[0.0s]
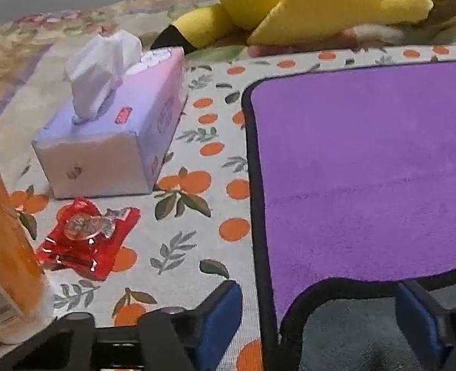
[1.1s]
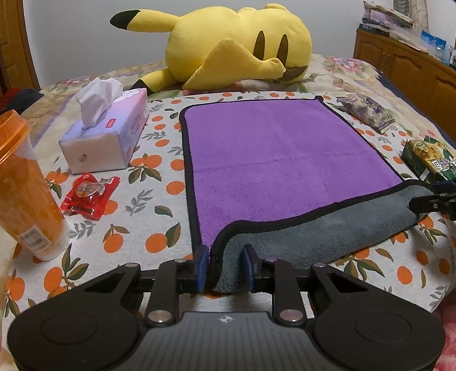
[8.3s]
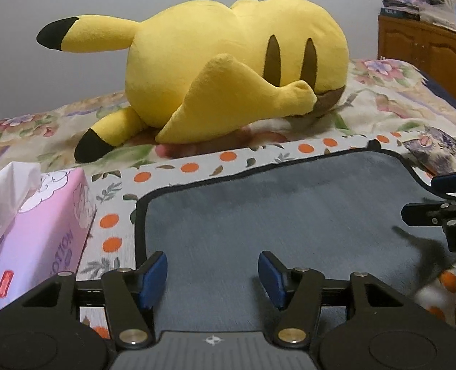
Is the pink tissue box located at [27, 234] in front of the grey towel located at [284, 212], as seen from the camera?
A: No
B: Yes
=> B: Yes
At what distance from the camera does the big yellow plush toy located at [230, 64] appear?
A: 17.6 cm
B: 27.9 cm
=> B: 27.9 cm
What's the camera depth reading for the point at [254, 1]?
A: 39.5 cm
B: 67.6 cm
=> A: 39.5 cm
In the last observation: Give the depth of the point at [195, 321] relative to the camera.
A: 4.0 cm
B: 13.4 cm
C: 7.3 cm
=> B: 13.4 cm
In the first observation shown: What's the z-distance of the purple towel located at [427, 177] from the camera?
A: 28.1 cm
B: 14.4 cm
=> A: 28.1 cm
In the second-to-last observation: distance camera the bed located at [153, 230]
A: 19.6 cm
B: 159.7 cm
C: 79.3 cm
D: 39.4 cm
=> A: 19.6 cm
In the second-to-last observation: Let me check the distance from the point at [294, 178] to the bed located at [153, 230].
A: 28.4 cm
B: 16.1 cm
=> B: 16.1 cm
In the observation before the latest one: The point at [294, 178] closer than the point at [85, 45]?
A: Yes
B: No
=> A: Yes
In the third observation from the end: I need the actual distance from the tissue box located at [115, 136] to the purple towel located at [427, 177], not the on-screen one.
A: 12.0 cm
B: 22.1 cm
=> B: 22.1 cm
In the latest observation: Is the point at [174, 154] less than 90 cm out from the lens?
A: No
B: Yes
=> B: Yes
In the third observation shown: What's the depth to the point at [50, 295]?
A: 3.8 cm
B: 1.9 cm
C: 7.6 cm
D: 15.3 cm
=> C: 7.6 cm
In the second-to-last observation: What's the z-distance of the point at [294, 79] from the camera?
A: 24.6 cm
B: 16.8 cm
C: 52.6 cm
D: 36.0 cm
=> C: 52.6 cm
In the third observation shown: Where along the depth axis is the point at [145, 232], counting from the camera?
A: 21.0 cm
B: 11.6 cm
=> A: 21.0 cm
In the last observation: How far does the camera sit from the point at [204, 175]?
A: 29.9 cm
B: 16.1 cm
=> A: 29.9 cm
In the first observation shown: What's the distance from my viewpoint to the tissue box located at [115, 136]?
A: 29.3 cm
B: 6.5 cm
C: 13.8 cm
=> A: 29.3 cm
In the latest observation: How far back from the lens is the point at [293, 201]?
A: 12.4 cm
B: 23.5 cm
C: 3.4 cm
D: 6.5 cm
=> B: 23.5 cm
